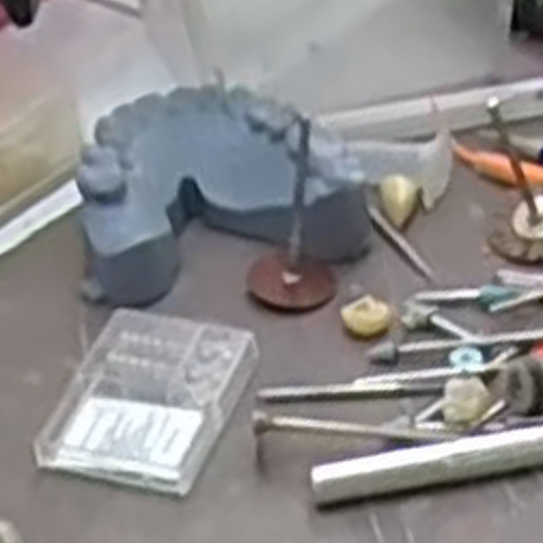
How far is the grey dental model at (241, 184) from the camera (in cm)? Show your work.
Endpoints: (79, 192), (366, 192)
Real span ≈ 7.0 cm
Span in pixels = 366 - 79 = 287 px
Focal length ≈ 1480 px
Depth = focal length * real span / span in pixels = 1480 * 7.0 / 287 = 36.1 cm
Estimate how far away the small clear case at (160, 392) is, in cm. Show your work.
Endpoints: (38, 465), (252, 334)
Real span ≈ 5.4 cm
Span in pixels = sqrt((252 - 38)^2 + (465 - 334)^2) = 251 px
Depth = focal length * real span / span in pixels = 1480 * 5.4 / 251 = 31.8 cm
